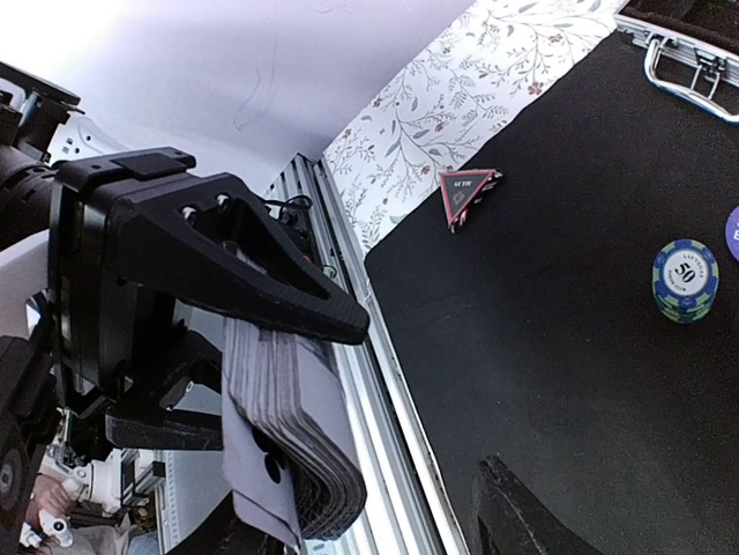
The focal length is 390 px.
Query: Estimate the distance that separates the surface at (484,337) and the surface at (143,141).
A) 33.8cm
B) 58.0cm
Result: B
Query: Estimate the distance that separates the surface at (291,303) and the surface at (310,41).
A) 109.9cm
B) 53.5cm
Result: B
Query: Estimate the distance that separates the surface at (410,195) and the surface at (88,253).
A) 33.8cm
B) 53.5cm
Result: A
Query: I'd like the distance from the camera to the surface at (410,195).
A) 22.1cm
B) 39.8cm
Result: B
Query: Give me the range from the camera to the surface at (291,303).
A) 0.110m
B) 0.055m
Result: A
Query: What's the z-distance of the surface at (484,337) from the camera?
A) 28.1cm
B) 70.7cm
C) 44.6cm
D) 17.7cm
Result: A
